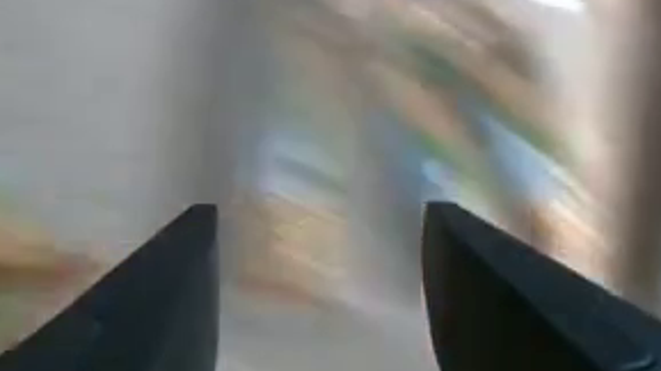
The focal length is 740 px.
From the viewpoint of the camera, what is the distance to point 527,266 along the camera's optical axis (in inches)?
3.33

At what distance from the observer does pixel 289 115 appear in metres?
0.258

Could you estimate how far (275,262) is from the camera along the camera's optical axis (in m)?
0.264

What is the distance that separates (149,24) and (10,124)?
54mm

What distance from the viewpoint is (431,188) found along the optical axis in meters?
0.302

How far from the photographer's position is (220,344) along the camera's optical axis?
0.839 ft

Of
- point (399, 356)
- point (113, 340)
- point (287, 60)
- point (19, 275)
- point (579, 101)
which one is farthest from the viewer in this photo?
point (579, 101)

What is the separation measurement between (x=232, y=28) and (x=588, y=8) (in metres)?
0.185

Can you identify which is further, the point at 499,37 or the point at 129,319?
the point at 499,37

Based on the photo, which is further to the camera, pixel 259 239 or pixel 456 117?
pixel 456 117

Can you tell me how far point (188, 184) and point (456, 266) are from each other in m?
0.163

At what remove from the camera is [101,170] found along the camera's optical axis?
0.225 metres

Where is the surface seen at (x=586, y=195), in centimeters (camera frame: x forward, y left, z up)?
(35.8, -11.6, -0.4)

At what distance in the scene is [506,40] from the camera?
31.8 centimetres

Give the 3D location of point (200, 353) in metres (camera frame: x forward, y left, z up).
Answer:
(0.088, 0.015, -0.019)

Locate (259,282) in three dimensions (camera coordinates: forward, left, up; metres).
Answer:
(0.261, 0.025, -0.033)

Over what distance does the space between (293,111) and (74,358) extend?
20.1 cm

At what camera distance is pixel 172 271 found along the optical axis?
82mm

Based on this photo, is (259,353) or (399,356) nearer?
(259,353)

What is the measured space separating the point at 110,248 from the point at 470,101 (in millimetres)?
157

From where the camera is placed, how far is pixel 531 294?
0.254 feet

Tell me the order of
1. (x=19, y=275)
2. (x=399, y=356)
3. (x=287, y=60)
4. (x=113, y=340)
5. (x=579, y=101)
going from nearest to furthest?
(x=113, y=340), (x=19, y=275), (x=287, y=60), (x=399, y=356), (x=579, y=101)

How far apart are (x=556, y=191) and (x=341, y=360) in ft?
0.425
